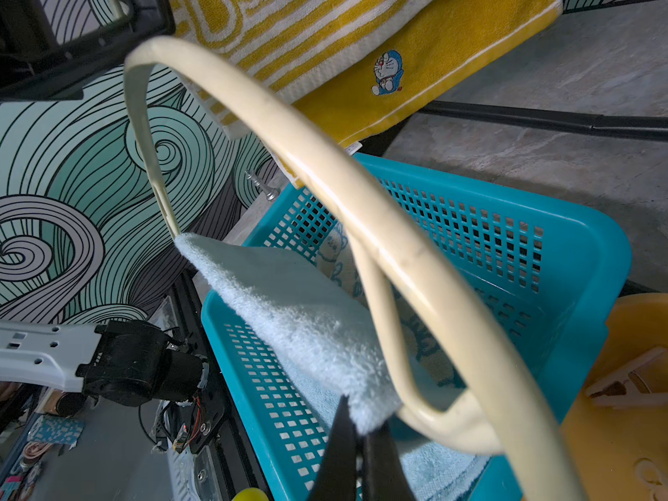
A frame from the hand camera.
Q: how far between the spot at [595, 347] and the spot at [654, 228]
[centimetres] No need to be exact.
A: My estimate is 18 centimetres.
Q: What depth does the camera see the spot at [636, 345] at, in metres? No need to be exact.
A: Depth: 0.18 metres.
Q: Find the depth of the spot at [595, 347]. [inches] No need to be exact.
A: The depth is 5 inches.
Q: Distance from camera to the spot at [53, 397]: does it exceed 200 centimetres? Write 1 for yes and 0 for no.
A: 0
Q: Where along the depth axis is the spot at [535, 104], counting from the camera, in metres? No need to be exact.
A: I'd estimate 0.34 metres.
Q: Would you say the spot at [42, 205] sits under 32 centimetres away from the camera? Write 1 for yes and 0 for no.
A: 0
